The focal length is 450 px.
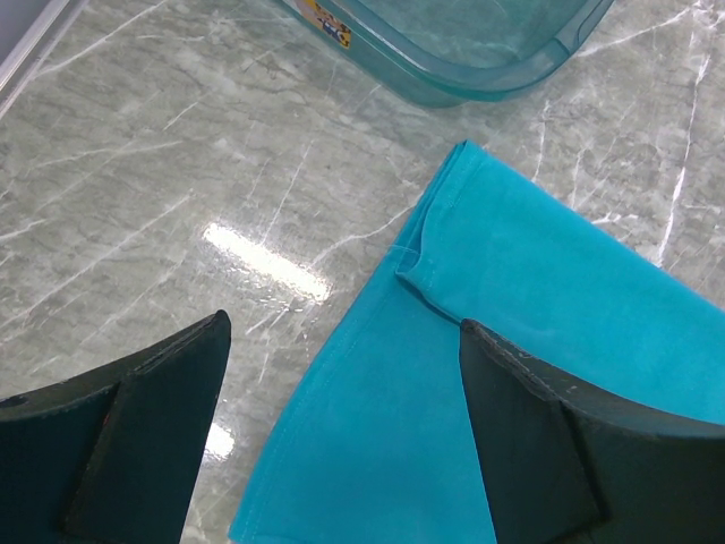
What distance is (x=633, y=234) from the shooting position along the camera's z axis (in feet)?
1.16

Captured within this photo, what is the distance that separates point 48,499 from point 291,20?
13.72 inches

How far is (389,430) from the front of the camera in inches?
11.94

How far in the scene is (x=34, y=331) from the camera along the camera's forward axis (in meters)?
0.28

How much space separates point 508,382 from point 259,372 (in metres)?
0.23

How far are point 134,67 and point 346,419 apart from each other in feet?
0.94

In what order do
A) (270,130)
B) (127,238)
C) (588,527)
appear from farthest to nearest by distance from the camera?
(270,130), (127,238), (588,527)

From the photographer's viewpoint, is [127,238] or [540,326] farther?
[540,326]

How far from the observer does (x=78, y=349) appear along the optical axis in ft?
0.93

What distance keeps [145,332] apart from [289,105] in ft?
0.62

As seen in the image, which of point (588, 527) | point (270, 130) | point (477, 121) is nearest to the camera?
point (588, 527)

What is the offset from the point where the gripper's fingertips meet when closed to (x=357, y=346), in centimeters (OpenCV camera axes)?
(0.3, 3.2, 15.8)

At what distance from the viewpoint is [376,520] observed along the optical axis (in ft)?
0.97

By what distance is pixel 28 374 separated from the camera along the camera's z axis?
0.908 ft

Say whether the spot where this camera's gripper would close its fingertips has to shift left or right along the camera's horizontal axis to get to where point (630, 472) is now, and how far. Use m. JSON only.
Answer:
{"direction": "right", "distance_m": 0.040}

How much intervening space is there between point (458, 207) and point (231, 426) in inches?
8.54

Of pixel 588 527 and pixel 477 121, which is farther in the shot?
pixel 477 121

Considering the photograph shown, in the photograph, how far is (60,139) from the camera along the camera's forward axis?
11.68 inches

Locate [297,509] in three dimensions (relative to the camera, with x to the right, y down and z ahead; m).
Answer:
(-0.041, 0.153, 0.287)

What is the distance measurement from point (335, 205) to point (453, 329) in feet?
0.40

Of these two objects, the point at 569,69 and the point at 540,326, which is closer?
the point at 540,326

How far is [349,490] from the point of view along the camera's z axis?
11.59 inches

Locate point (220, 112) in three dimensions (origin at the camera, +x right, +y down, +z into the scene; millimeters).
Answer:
(-101, -116, 316)

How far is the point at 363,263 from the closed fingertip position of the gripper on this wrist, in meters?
0.17

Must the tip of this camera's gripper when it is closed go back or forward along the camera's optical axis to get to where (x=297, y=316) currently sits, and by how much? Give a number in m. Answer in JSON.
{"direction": "forward", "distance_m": 0.156}

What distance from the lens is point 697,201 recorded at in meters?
0.37

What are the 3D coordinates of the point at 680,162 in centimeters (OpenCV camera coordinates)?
(26.8, -9.4, 36.8)
